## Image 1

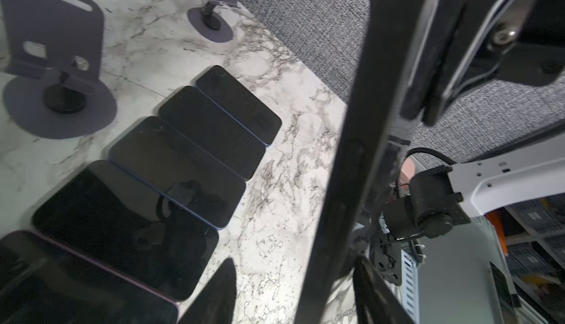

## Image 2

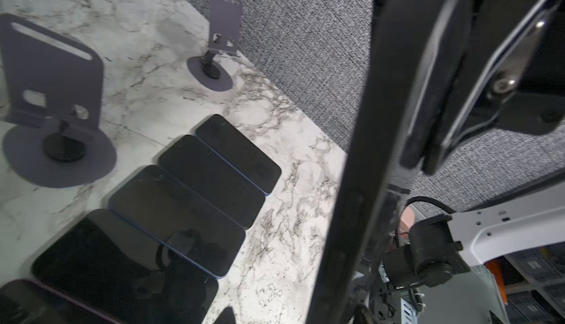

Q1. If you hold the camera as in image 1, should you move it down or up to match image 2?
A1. up

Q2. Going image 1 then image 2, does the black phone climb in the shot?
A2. no

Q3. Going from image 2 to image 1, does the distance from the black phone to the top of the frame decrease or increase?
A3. decrease

